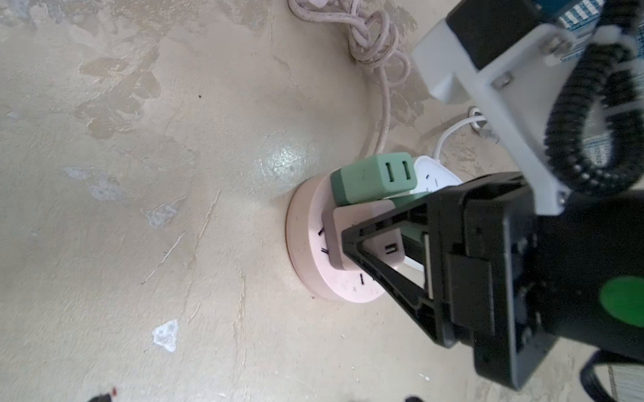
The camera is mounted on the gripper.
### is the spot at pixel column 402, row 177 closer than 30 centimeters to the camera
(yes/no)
yes

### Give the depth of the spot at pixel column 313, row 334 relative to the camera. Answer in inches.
10.2 inches

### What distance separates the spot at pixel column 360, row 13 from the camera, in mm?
317 millimeters

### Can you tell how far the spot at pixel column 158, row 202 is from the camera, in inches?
7.6 inches

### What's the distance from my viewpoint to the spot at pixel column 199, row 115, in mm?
221 millimeters

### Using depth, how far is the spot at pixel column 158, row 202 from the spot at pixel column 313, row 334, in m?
0.152 meters

